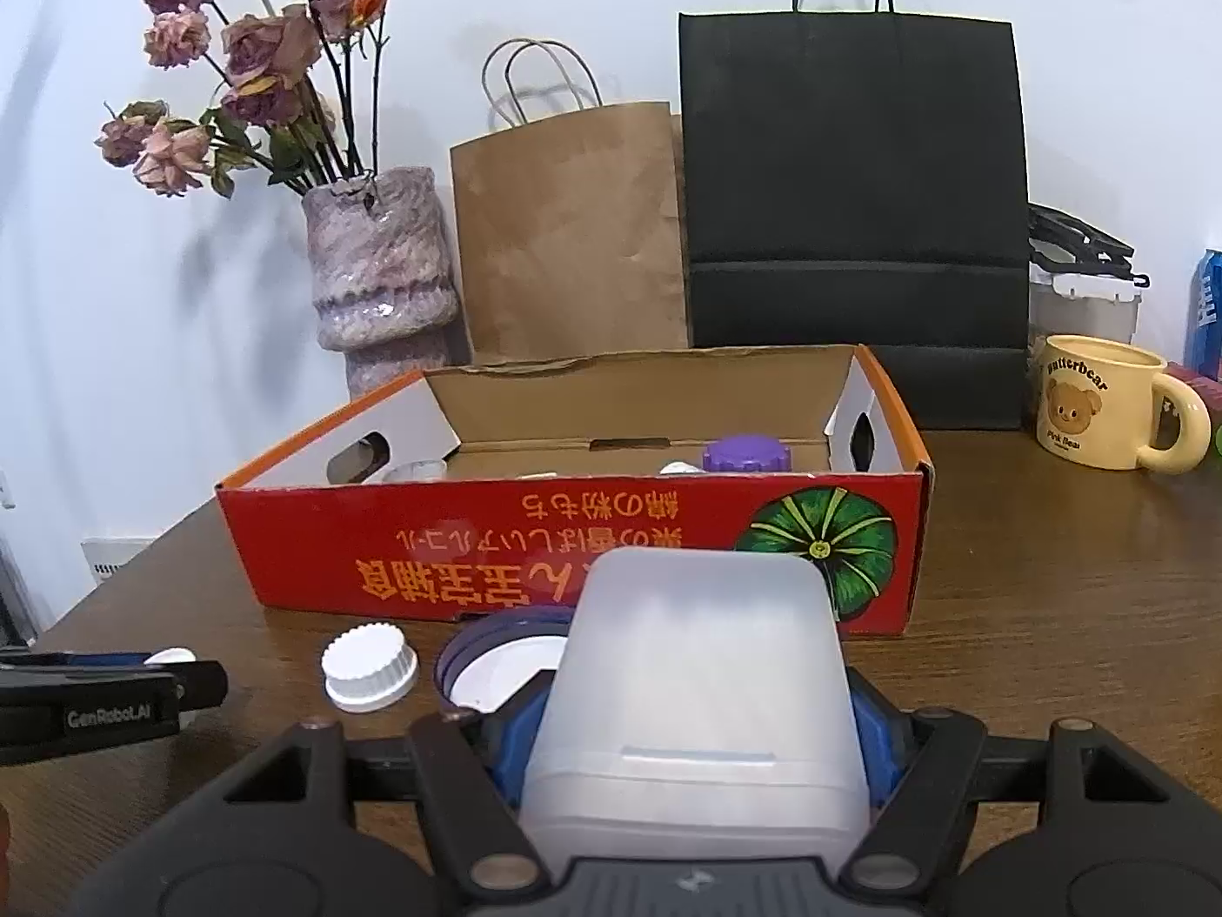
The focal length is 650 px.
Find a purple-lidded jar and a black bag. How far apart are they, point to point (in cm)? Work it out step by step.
Purple-lidded jar: pixel (749, 454), depth ≈ 38.3 cm
Black bag: pixel (853, 215), depth ≈ 41.0 cm
Difference across the image ≈ 19.4 cm
Depth difference = 41.0 - 38.3 = 2.7 cm
Straight-line distance = sqrt(difference across the image^2 + depth difference^2) = sqrt(19.4^2 + 2.7^2) = 19.6 cm
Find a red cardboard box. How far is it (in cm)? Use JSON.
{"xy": [557, 545], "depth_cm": 24.2}
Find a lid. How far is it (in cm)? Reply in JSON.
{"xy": [497, 667], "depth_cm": 23.7}
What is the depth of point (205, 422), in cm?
66.7
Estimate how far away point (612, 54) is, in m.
0.46
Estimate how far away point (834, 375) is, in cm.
42.0
